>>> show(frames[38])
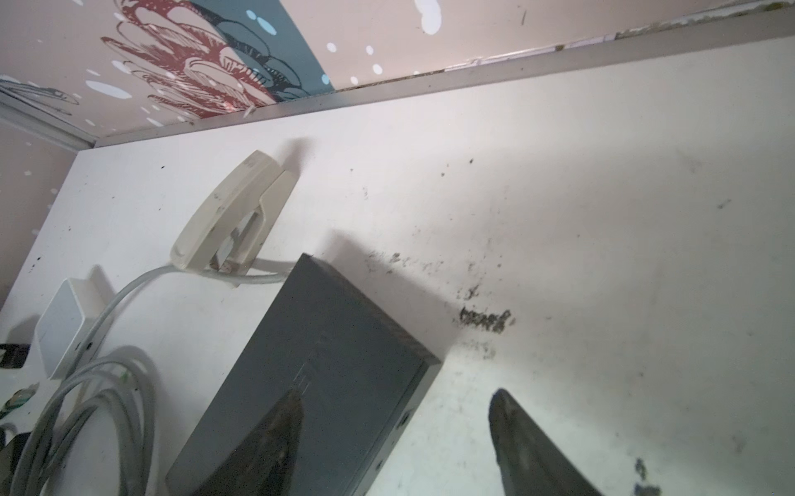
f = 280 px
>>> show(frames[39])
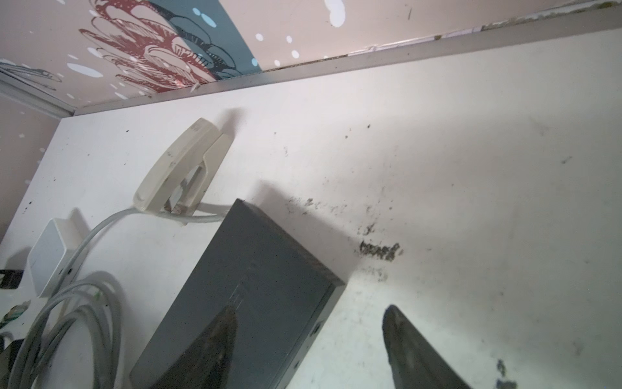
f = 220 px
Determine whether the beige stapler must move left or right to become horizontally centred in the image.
right
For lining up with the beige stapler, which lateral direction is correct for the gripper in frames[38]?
left
